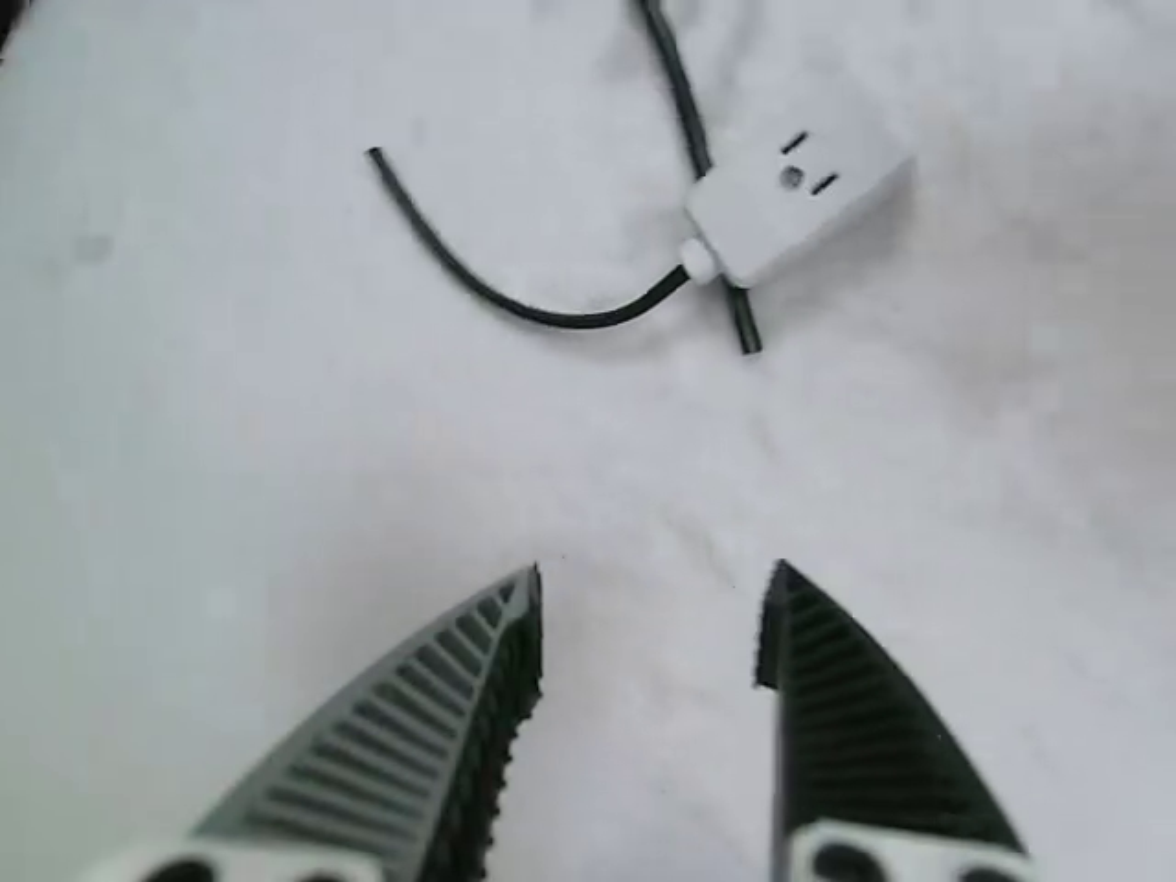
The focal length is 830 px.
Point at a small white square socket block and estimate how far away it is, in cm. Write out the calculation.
Position in the image: (818, 164)
Opposite edges: (753, 134), (831, 232)
Size in the image = sqrt((831 - 753)^2 + (232 - 134)^2) = 125 px
True size: about 2.9 cm
Depth = focal length * true size / size in the image = 830 * 2.9 / 125 = 19.3 cm
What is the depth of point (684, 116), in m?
0.21
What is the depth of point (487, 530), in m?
0.26
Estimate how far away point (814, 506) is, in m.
0.21
